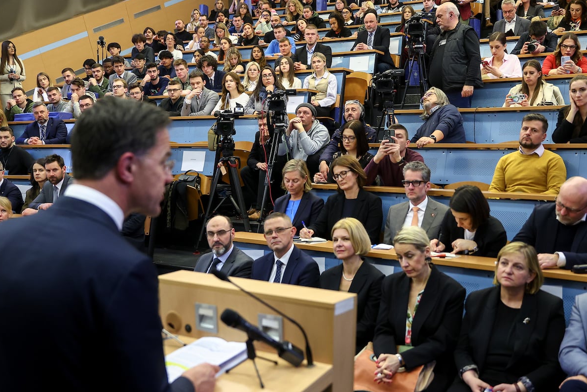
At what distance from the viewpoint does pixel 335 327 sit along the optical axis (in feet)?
4.42

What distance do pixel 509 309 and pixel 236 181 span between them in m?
2.51

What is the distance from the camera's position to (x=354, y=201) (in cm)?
371

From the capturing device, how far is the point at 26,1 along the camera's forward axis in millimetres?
9340

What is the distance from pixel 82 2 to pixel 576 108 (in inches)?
357

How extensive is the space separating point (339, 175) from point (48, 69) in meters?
7.47

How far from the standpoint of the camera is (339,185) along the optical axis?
375cm

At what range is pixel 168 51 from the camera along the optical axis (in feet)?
28.6

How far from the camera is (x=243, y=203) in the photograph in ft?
14.5

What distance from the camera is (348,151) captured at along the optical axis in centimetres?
430

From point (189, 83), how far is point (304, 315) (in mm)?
5560

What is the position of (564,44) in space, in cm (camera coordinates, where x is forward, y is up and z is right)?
(498, 131, 234)

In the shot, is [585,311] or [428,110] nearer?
[585,311]

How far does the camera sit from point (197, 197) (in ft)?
15.6

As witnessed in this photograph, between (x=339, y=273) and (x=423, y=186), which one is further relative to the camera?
(x=423, y=186)

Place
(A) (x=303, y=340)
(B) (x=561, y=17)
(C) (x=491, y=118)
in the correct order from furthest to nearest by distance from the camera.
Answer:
(B) (x=561, y=17) → (C) (x=491, y=118) → (A) (x=303, y=340)

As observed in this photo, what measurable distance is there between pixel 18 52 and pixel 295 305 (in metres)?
9.09

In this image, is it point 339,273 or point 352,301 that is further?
point 339,273

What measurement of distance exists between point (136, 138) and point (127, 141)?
0.02 m

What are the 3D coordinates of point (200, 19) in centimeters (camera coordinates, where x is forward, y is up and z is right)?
(1082, 328, -173)

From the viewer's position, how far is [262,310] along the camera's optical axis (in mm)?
1440

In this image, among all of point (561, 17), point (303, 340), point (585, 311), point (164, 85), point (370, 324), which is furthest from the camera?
point (164, 85)

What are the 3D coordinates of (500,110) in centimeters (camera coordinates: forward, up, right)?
(454, 67, 164)
